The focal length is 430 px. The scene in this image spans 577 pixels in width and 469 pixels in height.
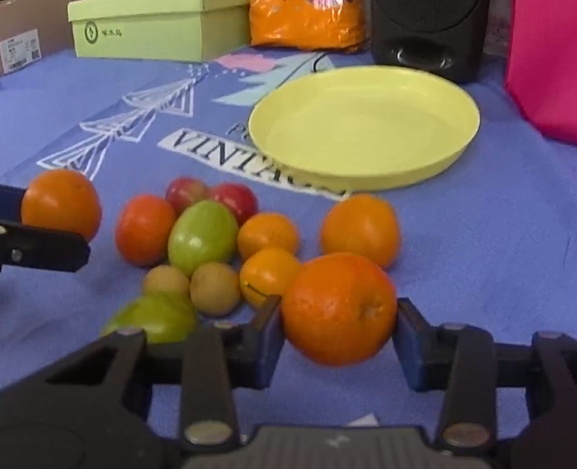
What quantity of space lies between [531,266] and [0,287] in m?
0.324

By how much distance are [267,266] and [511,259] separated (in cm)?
13.9

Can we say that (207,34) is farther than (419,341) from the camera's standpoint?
Yes

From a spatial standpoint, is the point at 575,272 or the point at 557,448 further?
the point at 575,272

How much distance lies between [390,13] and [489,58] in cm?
16.2

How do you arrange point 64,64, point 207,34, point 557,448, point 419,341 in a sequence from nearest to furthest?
point 557,448 → point 419,341 → point 207,34 → point 64,64

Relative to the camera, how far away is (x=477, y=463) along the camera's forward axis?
0.050m

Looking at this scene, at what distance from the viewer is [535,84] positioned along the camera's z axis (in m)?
0.294

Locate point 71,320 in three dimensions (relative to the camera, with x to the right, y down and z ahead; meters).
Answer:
(-0.121, 0.049, 0.219)

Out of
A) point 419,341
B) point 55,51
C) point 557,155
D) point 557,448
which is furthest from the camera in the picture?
point 55,51

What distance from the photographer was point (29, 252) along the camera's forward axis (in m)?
0.160

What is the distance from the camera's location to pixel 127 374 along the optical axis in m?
0.076

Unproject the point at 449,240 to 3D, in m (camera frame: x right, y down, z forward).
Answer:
(0.095, 0.004, 0.247)

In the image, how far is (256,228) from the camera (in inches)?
9.18

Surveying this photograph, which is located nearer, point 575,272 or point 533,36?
point 575,272

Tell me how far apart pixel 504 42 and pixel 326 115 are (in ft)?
0.971

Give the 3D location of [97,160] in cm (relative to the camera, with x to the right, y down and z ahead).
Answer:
(-16.6, -6.0, 35.0)

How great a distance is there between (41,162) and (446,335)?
37.6 cm

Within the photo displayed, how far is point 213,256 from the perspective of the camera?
0.750 feet

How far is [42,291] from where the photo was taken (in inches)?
9.27

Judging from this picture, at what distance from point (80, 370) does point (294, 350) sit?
0.129 meters

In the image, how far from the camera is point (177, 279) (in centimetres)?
21.4

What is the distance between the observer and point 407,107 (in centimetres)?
37.3
